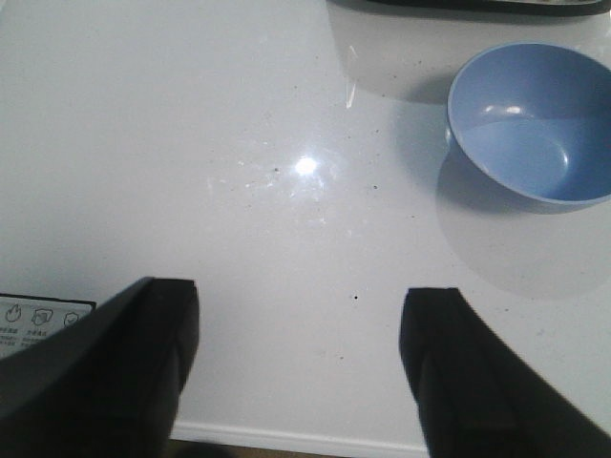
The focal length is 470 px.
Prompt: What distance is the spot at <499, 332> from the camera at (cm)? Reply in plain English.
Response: I'd estimate 30.7cm.

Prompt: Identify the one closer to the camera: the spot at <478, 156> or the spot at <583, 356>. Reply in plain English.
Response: Closer: the spot at <583, 356>

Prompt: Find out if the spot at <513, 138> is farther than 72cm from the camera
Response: no

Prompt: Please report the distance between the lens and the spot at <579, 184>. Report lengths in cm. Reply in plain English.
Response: About 34.1cm.

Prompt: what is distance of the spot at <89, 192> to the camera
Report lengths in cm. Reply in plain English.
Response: 35.3cm or so.

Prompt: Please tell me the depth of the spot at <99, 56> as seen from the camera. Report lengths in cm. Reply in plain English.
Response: Estimated at 41.3cm.

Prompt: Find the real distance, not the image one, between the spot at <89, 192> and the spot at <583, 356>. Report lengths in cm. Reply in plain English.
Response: I get 35.9cm.

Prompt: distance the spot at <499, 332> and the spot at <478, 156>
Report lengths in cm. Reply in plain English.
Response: Somewhere around 13.4cm.

